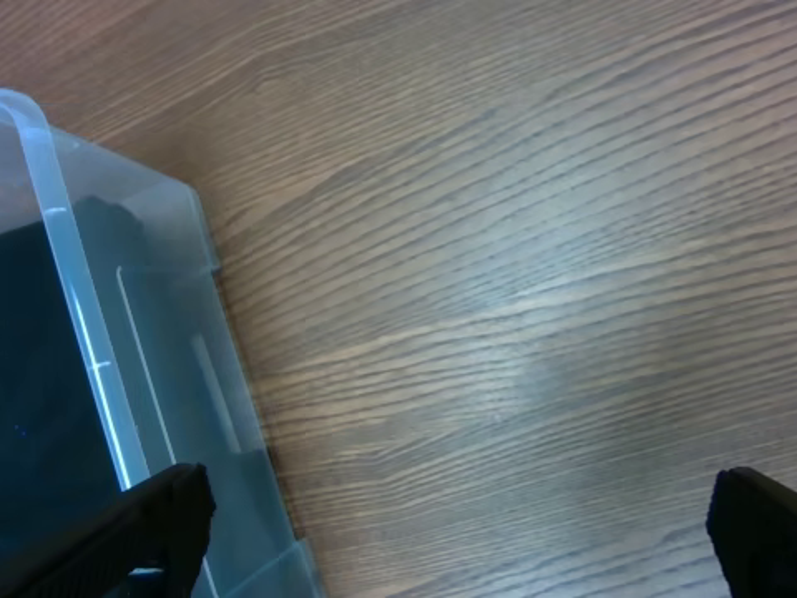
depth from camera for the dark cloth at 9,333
~14.6 in

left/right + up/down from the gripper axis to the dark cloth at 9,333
12.4 in to the left, 4.1 in down

